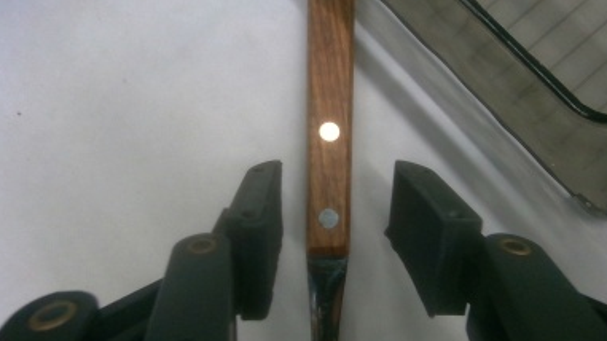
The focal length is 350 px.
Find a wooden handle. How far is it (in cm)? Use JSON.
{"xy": [327, 192], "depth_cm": 10.5}
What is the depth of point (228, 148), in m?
0.121
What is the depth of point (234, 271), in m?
0.070
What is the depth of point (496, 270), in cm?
6.1
